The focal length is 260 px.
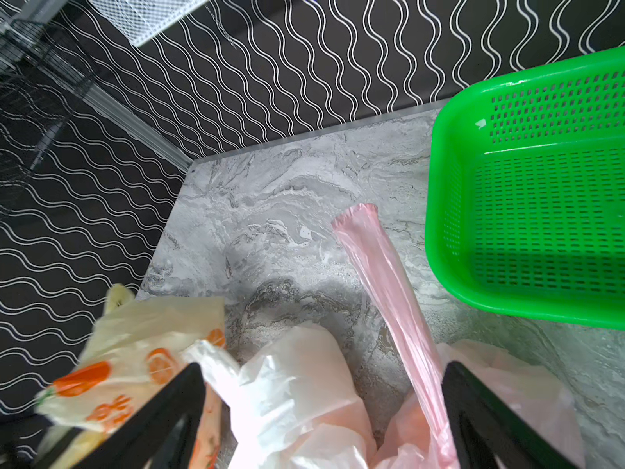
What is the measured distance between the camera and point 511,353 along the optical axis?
11.32 inches

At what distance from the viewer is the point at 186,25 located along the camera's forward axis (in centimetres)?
48.1

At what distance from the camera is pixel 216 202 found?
2.200ft

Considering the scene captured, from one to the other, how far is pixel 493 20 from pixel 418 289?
38.6 centimetres

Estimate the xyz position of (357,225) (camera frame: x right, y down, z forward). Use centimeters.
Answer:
(3.5, -0.7, 19.9)

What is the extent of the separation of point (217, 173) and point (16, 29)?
425 millimetres

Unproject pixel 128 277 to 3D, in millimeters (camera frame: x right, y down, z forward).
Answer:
(-490, 106, 732)

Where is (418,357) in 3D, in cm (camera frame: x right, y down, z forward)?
(7.3, 7.8, 17.7)

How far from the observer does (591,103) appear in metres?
0.29

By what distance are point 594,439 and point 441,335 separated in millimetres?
148

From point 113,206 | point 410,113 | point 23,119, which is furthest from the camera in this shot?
point 113,206

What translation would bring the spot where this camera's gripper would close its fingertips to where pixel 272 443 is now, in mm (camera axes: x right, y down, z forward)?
(-40, 121, 138)

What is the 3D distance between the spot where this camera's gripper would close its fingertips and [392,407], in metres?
0.29

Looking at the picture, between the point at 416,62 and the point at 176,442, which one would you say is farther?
the point at 416,62

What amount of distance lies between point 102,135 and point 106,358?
0.62 meters

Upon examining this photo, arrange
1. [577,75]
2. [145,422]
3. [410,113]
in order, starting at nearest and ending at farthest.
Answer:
1. [145,422]
2. [577,75]
3. [410,113]

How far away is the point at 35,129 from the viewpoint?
58.5 cm

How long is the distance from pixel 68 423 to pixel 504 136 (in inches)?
22.81

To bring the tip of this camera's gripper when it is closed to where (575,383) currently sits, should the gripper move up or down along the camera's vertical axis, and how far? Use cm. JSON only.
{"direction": "down", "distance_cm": 9.2}

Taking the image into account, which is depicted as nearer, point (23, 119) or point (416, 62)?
point (416, 62)

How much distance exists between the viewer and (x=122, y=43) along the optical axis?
0.55 m

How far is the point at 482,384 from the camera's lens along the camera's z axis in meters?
0.08

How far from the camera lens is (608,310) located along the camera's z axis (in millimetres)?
198

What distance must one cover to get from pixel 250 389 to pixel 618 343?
374 millimetres

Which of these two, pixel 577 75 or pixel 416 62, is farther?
pixel 416 62

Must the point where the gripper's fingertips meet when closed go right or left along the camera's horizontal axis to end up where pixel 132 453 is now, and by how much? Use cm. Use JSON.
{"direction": "left", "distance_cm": 4.6}

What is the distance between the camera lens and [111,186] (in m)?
0.70
